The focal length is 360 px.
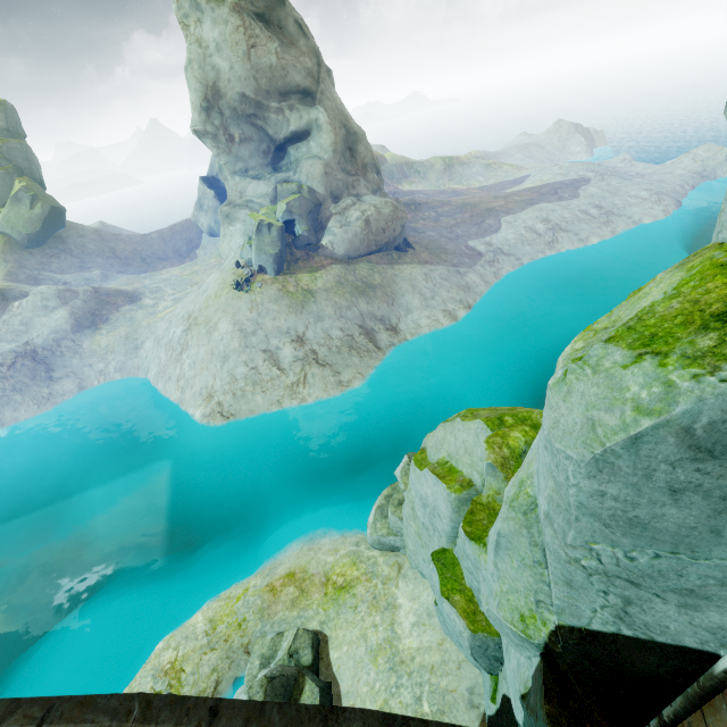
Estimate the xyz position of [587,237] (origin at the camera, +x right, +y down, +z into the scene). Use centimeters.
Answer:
(2419, -1353, 3919)

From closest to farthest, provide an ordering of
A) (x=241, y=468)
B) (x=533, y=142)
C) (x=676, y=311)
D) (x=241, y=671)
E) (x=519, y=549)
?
(x=676, y=311) < (x=519, y=549) < (x=241, y=671) < (x=241, y=468) < (x=533, y=142)

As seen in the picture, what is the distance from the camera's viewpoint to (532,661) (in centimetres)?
509

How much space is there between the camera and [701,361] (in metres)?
2.12

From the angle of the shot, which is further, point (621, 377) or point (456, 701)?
point (456, 701)

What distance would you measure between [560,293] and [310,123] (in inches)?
1108

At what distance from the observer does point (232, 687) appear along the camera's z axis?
13.4 meters

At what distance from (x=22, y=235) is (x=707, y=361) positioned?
215 ft

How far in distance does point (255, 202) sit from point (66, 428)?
83.5 ft

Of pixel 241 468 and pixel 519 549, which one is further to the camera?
pixel 241 468

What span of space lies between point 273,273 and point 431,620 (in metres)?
25.8

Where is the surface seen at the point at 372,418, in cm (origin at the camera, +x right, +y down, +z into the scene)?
(60, 389, 2564)

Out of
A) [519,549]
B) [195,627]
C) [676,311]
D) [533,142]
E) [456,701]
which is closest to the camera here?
[676,311]

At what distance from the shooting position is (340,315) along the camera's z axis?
1148 inches

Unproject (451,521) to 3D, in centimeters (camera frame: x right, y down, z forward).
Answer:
(238, 428, 981)

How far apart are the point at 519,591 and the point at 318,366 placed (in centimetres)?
2298

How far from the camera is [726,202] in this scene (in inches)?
105

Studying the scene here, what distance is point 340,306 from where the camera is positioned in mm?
29469

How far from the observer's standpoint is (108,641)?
16266mm

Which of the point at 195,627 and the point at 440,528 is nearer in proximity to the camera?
the point at 440,528

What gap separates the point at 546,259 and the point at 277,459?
33.5 meters

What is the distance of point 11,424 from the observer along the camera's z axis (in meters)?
30.9

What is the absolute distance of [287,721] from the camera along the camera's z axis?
0.88 metres
